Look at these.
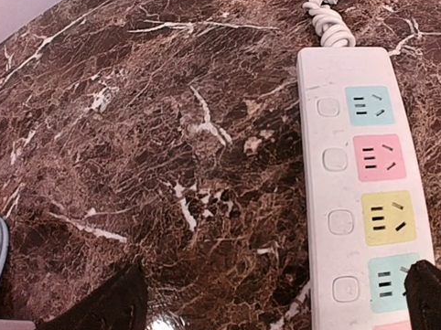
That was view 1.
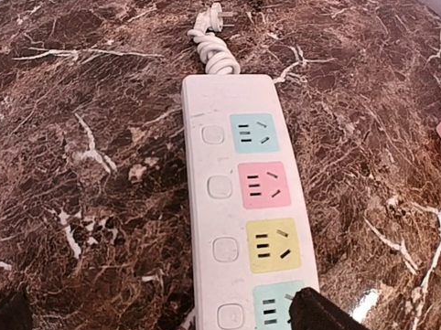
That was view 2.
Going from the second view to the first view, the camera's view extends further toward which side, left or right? Left
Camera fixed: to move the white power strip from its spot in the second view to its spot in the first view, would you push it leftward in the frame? No
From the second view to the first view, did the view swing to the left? Yes
